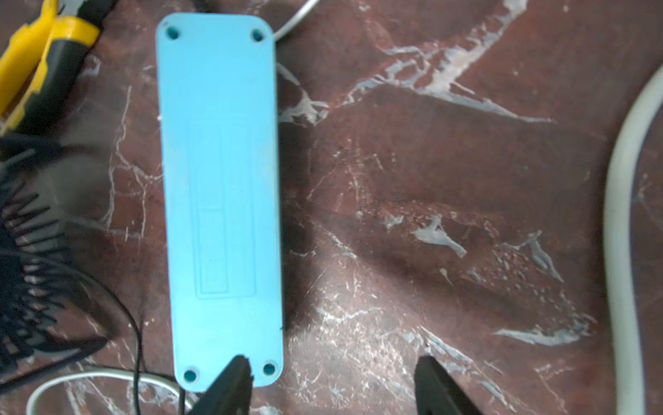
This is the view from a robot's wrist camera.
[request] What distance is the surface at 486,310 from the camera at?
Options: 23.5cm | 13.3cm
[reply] 13.3cm
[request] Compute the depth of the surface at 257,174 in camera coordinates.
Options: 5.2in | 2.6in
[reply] 5.2in
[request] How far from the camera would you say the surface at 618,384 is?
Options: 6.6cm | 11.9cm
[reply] 11.9cm
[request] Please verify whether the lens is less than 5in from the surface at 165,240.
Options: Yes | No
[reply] No
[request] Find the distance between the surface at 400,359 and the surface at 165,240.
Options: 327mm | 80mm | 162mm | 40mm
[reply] 162mm
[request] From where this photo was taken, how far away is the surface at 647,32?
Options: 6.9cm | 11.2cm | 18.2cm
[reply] 11.2cm
